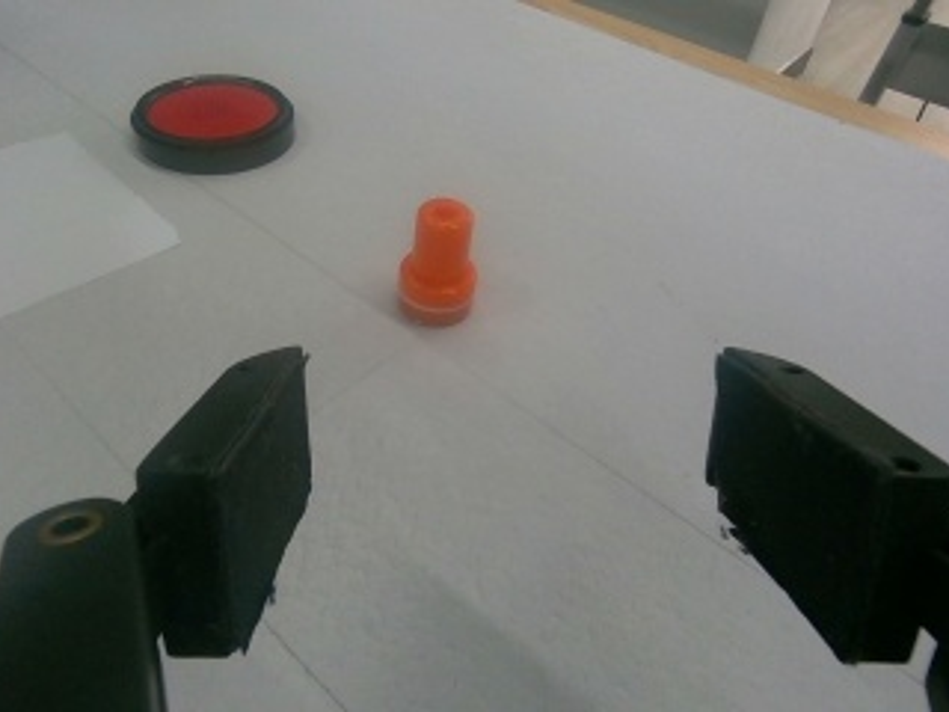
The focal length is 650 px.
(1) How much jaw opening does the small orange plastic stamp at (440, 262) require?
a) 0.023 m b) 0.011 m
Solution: a
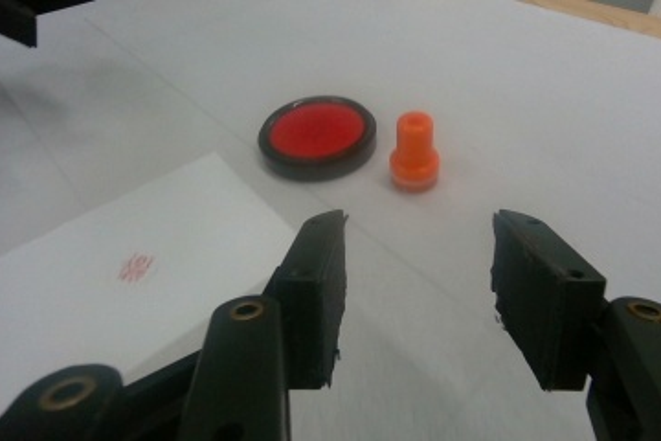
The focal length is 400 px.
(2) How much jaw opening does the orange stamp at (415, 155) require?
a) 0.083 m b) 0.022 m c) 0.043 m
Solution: b
